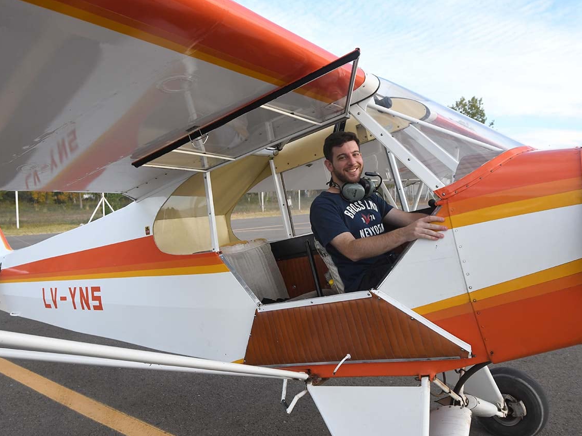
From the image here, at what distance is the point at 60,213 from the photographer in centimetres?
2538

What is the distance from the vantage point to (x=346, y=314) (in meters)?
2.00

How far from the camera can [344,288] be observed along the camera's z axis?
2162mm

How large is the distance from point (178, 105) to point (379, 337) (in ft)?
4.75

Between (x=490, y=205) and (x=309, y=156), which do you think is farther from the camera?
(x=309, y=156)

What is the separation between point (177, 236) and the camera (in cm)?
284

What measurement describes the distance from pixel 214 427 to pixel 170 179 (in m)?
1.79

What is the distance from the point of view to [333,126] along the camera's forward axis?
2944mm

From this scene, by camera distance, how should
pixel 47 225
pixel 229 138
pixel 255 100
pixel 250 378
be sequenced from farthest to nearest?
pixel 47 225 > pixel 250 378 > pixel 229 138 > pixel 255 100

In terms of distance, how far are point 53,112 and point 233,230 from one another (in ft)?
5.71

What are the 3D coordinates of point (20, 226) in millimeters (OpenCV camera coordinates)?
(-14251, 462, 21222)

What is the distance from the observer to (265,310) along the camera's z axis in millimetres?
2313

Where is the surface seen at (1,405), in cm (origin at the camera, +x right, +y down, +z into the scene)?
(-241, 157, 336)

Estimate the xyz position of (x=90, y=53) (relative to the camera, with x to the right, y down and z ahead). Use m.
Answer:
(-0.66, -0.54, 1.32)

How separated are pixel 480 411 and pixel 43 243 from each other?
13.0ft

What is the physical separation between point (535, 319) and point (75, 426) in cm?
312

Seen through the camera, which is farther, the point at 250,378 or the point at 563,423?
the point at 250,378

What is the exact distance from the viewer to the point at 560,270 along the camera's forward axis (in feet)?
5.17

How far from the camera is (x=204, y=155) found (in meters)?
2.51

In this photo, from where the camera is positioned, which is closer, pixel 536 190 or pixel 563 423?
pixel 536 190

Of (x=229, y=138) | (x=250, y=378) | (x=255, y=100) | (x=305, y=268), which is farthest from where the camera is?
(x=250, y=378)

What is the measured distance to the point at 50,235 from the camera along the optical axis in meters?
16.8

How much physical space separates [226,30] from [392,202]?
6.35 feet
